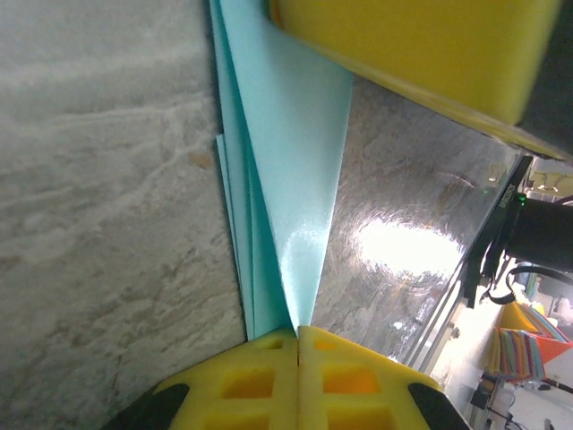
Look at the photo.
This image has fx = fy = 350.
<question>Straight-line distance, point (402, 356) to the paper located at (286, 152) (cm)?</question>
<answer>16.9 cm.</answer>
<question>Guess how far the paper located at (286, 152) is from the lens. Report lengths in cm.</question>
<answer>7.4 cm.</answer>
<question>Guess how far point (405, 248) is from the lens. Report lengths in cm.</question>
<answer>15.4 cm.</answer>
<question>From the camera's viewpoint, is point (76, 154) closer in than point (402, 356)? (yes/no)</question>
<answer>Yes.</answer>
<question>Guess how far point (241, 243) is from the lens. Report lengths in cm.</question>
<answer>7.1 cm.</answer>
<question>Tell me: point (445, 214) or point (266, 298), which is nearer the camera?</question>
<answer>Point (266, 298).</answer>
